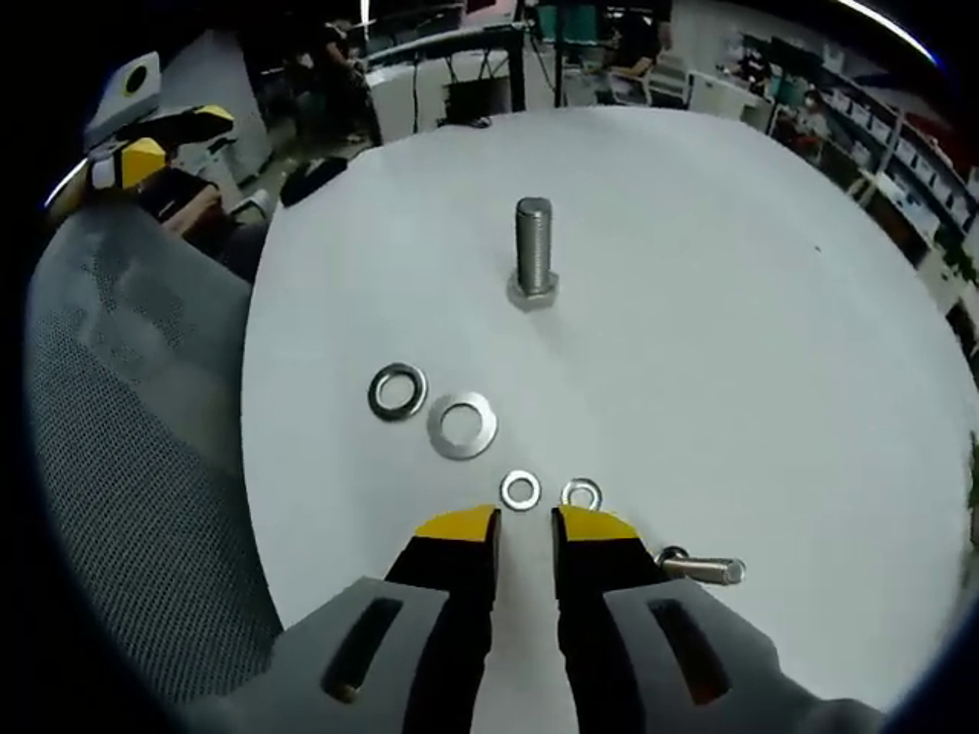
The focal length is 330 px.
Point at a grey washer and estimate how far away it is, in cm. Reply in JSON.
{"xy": [517, 474], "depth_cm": 14.6}
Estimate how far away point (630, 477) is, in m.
0.14
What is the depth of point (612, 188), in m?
0.28
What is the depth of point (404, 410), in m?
0.17
